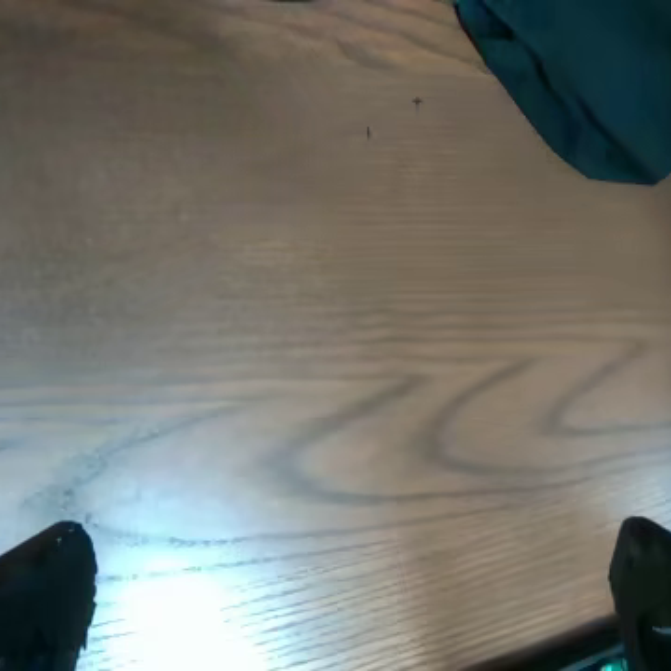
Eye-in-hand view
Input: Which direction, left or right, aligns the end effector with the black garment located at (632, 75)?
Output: right
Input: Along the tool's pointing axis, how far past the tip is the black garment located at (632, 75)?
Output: ~36.2 cm
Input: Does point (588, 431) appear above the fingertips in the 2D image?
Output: yes
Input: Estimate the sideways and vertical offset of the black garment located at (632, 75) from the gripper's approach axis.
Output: 19.2 cm right / 5.2 cm up
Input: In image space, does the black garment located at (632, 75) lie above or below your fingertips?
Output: above
